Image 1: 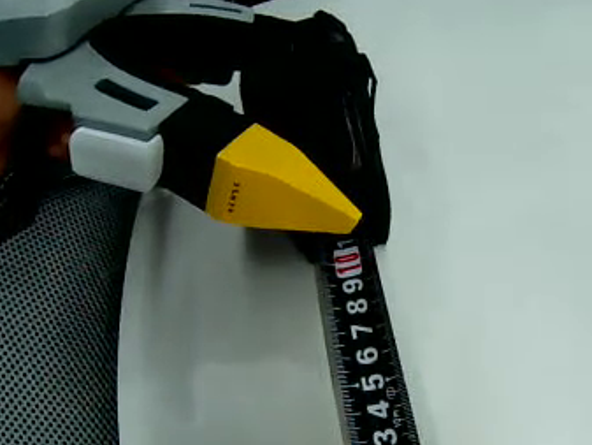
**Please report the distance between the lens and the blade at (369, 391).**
107 mm.

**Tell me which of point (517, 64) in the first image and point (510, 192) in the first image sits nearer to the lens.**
Point (510, 192) in the first image.

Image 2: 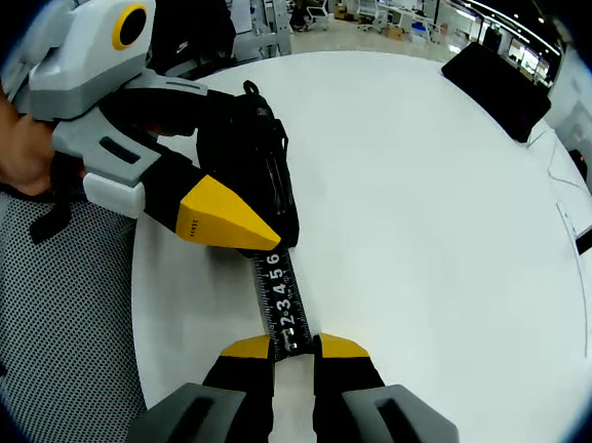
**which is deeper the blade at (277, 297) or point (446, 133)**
Point (446, 133).

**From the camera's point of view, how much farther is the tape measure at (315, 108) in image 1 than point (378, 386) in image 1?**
39 mm.

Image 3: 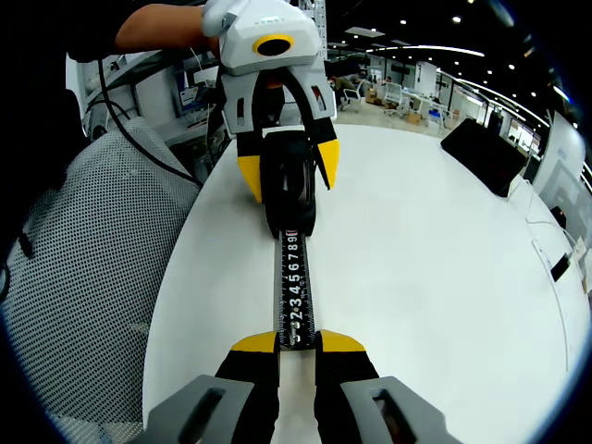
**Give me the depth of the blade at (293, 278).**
144 mm.

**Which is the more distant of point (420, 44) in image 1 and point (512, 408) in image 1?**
Point (420, 44) in image 1.

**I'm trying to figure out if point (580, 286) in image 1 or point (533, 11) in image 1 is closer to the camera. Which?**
Point (580, 286) in image 1.

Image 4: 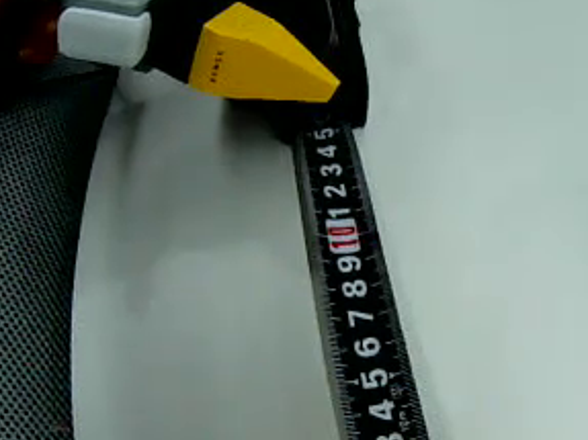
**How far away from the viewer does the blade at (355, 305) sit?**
125 mm.

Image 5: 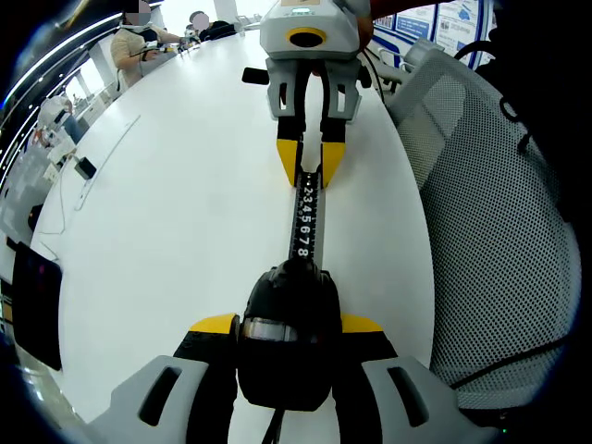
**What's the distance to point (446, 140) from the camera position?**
183 mm.

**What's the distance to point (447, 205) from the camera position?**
179 mm.

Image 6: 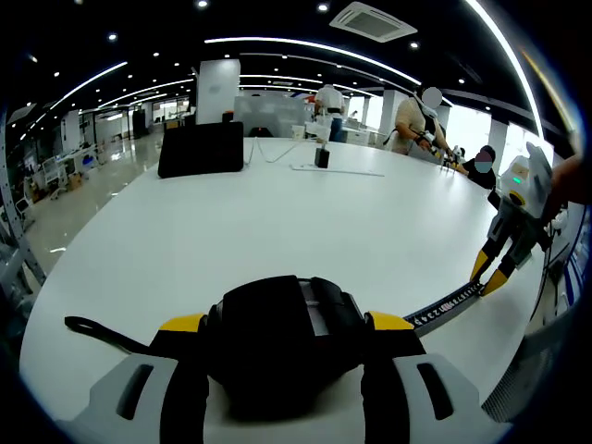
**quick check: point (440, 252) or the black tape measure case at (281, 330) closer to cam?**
The black tape measure case at (281, 330).

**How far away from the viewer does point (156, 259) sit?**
198 mm.

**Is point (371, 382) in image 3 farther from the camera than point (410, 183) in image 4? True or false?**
False.

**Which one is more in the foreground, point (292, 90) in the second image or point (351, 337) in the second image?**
Point (351, 337) in the second image.

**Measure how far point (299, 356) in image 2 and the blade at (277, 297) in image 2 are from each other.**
46 mm.

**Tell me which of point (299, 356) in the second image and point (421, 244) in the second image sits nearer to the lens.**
Point (299, 356) in the second image.

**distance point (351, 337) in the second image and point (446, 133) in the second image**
254 mm.

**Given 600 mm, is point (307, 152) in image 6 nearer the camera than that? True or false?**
False.

